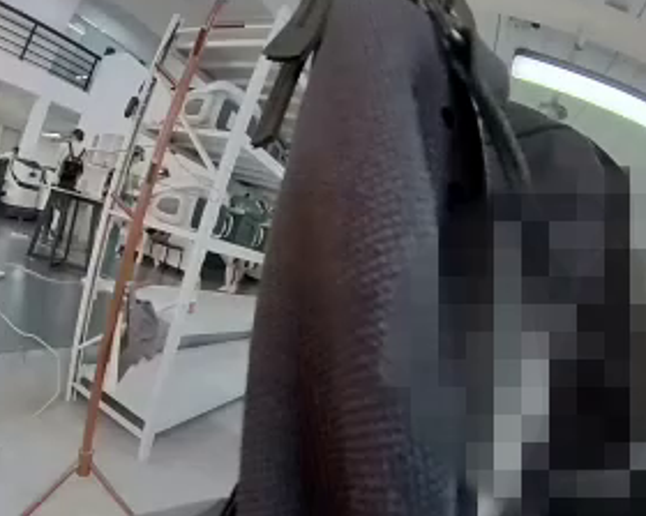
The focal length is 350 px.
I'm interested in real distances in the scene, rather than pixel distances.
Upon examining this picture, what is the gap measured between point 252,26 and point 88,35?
264.47 inches

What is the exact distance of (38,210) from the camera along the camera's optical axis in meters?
4.595

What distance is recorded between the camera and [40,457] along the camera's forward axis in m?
0.963

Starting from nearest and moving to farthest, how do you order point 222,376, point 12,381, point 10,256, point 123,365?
point 123,365
point 12,381
point 222,376
point 10,256

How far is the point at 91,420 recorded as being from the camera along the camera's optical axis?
0.881 metres

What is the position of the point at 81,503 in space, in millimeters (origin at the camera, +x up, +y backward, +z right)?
(-852, -850, -850)

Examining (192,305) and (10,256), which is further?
(10,256)

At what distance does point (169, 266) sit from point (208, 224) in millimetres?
4071

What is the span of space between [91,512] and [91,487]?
0.134 meters

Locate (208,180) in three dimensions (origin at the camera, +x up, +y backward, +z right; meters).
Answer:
(0.345, -1.463, -0.481)

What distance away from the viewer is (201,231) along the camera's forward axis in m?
1.278

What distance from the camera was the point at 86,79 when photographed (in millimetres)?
5717

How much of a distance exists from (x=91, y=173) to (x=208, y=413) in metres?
4.946

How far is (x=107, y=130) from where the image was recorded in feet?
17.744

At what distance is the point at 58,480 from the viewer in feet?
2.752

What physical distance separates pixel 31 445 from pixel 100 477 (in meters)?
0.415

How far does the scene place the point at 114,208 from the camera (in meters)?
1.460

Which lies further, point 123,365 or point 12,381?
point 12,381

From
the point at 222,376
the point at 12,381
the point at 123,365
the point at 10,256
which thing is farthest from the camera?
the point at 10,256

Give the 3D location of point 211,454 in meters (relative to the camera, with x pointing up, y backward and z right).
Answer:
(-0.982, -1.490, -0.549)

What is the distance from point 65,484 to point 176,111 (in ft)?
4.499

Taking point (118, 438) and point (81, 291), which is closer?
point (118, 438)

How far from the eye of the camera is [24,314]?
5.194ft
